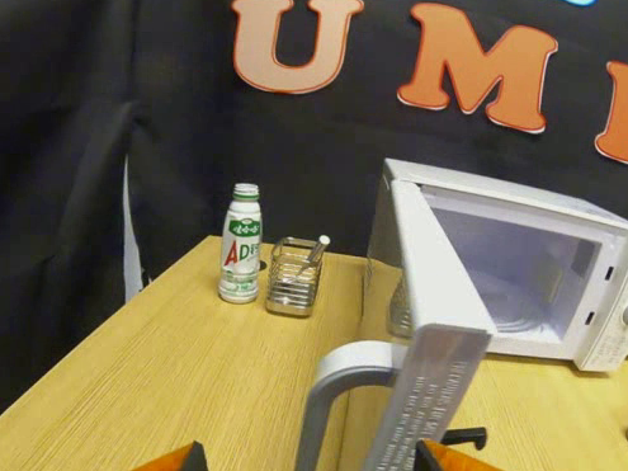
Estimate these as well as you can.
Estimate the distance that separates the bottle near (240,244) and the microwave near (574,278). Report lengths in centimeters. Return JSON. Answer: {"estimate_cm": 45.5}
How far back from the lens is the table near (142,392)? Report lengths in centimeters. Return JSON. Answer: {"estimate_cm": 37.7}
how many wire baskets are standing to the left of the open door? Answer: There is one wire basket there.
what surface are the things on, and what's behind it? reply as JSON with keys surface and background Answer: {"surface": "light wood-grain tabletop", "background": "black backdrop with orange letters"}
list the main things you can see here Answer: A white microwave with its door open, a white and green bottle, a metal wire basket holding a white stick-like item, a wooden table, and orange letters on a black backdrop.
